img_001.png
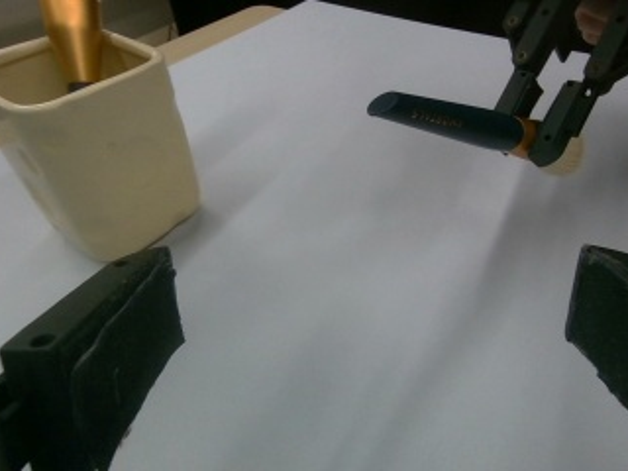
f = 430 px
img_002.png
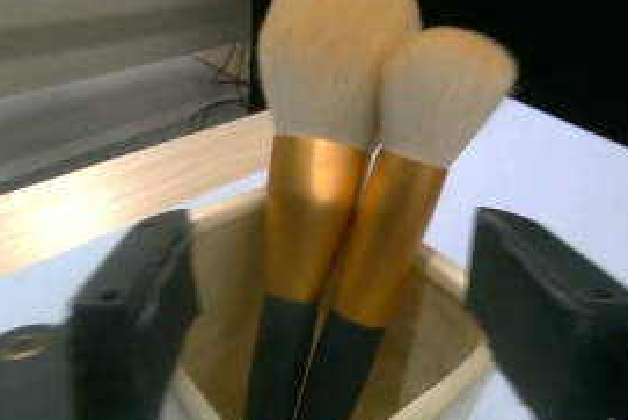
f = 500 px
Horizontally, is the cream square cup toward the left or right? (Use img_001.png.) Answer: Left.
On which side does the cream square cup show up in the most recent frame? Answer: Right.
